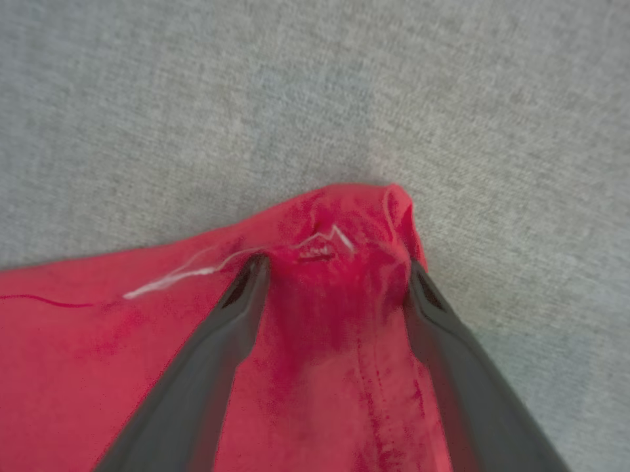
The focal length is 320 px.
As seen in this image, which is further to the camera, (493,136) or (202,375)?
(493,136)

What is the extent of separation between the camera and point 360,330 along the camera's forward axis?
3.90 inches

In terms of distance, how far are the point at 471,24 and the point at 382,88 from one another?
0.028 meters

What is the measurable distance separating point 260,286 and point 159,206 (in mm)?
38

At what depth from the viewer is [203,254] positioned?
0.096m

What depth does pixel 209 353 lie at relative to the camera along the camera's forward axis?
0.223ft

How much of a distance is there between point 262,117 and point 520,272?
8.6cm

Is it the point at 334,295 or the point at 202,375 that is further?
the point at 334,295

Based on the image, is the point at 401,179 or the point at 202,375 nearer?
the point at 202,375

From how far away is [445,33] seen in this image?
0.082 metres

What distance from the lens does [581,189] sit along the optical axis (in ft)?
0.288

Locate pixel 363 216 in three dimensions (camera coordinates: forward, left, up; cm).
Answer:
(8.8, -1.3, 0.5)

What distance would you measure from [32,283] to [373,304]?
0.356 ft

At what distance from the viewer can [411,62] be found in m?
0.083

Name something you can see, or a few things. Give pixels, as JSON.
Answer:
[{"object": "loose white thread", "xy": [159, 284]}]

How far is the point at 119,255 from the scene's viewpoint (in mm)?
98

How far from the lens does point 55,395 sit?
0.110m

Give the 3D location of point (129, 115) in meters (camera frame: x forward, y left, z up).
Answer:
(0.089, 0.052, 0.034)
